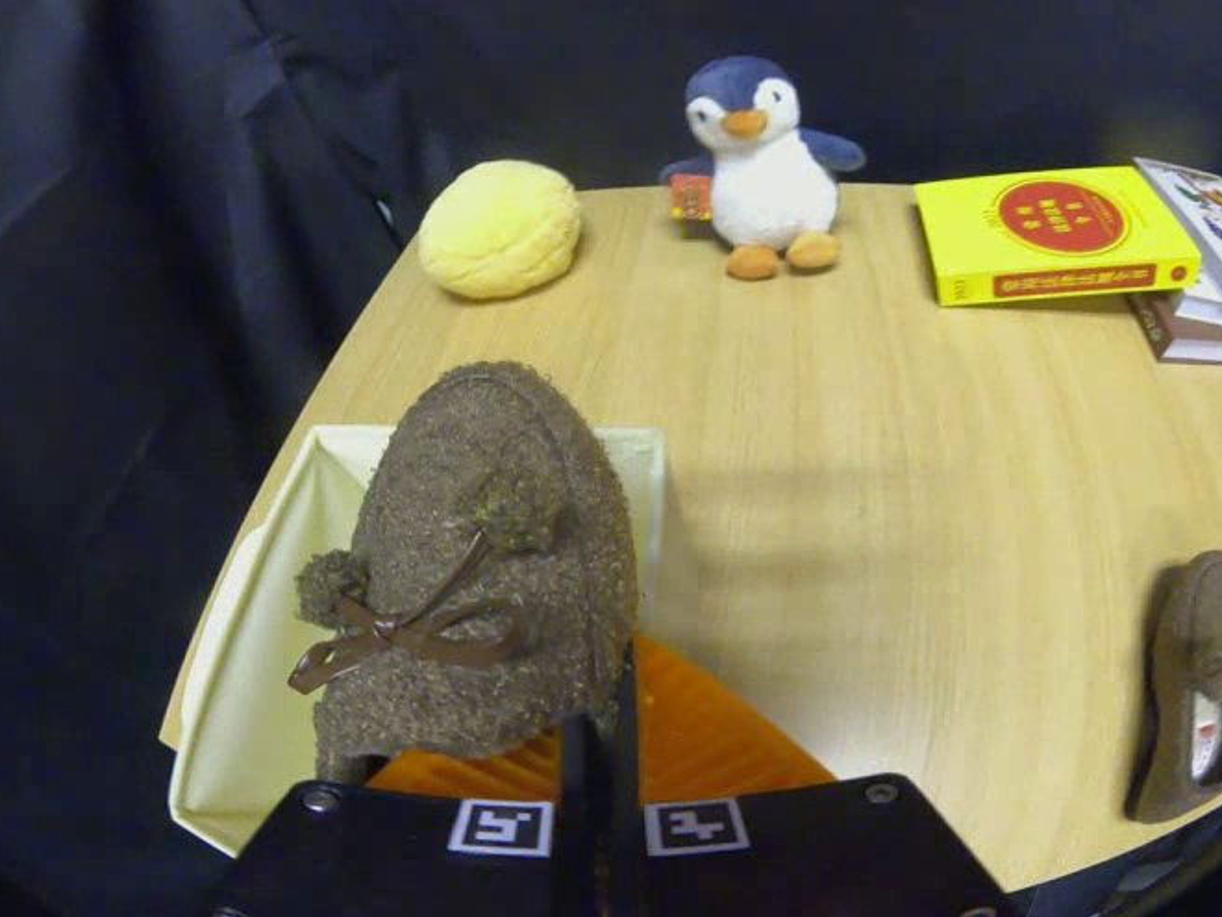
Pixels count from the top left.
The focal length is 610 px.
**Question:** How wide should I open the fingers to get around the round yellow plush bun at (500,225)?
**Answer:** About 15.5 centimeters.

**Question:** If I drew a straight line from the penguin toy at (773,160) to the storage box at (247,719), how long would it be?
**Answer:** About 58.9 centimeters.

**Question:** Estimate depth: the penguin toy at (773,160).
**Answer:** About 48.5 centimeters.

